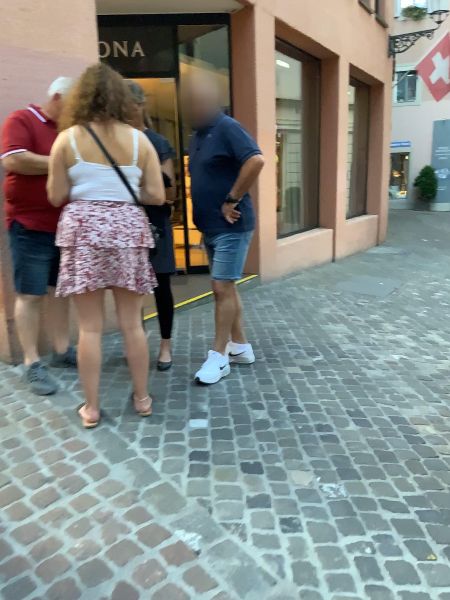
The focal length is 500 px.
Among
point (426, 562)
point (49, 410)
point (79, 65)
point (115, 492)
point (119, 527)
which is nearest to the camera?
point (426, 562)

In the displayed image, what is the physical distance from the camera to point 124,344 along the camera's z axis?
7.57ft

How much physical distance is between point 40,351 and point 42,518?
5.32ft

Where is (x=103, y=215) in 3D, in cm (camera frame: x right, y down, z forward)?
(-52, -34, 217)

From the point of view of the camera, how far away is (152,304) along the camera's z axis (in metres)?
3.07

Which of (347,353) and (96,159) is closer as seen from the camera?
(96,159)

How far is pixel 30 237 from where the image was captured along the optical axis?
2699 mm

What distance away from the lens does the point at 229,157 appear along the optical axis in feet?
9.16

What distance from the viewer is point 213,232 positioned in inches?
113

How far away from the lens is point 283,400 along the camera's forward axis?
2.68 metres

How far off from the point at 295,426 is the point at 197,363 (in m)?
0.99

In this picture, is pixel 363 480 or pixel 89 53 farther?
pixel 89 53

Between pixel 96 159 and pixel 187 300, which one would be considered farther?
pixel 187 300

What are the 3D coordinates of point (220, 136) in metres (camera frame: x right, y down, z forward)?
(-0.02, -0.87, 2.78)

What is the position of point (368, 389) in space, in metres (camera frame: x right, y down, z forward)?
(0.84, 0.56, 2.91)

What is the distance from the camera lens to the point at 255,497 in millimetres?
1817

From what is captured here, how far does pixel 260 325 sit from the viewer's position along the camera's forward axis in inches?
162

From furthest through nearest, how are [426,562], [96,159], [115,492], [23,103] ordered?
[23,103] → [96,159] → [115,492] → [426,562]

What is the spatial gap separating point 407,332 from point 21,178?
3112mm

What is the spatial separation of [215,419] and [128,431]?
0.42 m

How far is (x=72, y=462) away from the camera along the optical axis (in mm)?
2041

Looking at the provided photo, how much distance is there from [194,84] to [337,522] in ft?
7.67

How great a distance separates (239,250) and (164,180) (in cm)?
60
